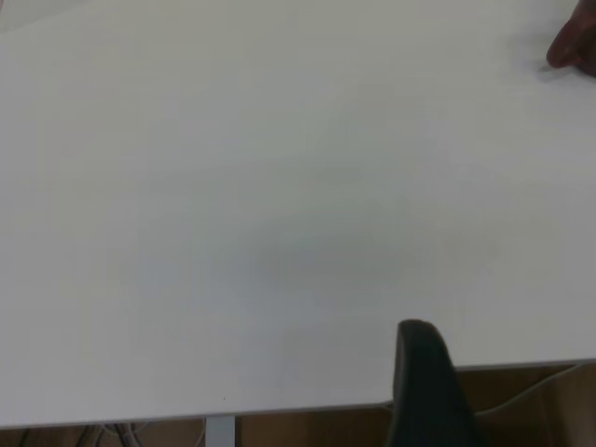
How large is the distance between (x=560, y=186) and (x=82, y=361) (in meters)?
0.440

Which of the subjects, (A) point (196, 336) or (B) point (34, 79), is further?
(B) point (34, 79)

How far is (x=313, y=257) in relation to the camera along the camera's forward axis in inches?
19.73

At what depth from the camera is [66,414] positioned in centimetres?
45.7

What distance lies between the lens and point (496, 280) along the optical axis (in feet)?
1.579

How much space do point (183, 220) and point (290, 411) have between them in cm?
19.7

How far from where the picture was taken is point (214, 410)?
0.451 m

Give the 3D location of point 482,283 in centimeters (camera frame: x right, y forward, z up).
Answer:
(15.0, 48.1, -4.5)

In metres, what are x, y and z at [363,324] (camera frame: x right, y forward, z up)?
(0.049, 0.472, -0.078)

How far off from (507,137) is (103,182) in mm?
386

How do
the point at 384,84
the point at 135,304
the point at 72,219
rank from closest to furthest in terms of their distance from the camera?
the point at 135,304 → the point at 72,219 → the point at 384,84

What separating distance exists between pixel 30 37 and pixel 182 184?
0.888ft

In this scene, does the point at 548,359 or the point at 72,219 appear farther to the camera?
the point at 72,219

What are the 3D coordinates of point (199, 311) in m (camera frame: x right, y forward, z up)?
(-0.089, 0.487, -0.069)

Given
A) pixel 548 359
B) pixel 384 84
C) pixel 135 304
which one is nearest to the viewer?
pixel 548 359

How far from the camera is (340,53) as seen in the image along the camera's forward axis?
0.600m

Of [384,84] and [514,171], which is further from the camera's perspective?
[384,84]

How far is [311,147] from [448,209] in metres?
0.142

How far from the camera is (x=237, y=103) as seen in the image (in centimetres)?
58.0

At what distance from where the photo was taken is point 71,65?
61.5 cm

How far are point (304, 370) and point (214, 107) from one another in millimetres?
281

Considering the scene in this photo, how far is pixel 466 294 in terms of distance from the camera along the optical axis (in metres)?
0.478

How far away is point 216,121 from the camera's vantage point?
22.52 inches
